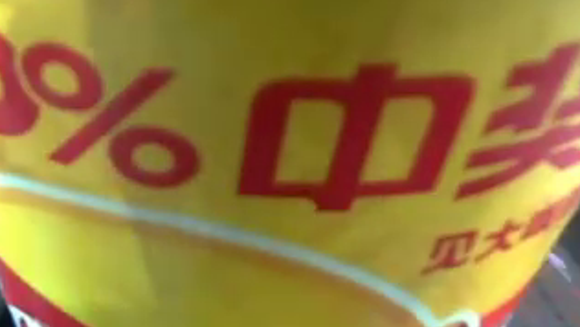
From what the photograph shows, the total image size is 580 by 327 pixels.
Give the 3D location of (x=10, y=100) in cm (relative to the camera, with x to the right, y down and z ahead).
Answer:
(-2.0, -0.5, 3.9)

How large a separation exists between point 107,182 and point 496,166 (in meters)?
0.028

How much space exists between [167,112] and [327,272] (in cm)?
1.8

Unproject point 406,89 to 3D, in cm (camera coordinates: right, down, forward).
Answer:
(0.7, -0.5, 4.0)

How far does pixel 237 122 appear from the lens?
38 millimetres

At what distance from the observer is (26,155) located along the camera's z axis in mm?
42

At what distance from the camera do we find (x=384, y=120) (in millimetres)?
40

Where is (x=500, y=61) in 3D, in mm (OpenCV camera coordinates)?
(12, -6, 40)

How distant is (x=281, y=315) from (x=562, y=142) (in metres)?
0.024

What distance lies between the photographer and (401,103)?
40 millimetres

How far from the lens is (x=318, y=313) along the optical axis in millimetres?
49

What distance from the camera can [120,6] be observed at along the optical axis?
0.112 feet

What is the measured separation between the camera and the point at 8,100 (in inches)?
1.56

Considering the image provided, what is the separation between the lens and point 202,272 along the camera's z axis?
4.6 cm

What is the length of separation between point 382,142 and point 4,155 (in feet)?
0.091

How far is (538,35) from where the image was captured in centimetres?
3.9

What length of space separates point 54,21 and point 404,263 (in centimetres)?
3.1
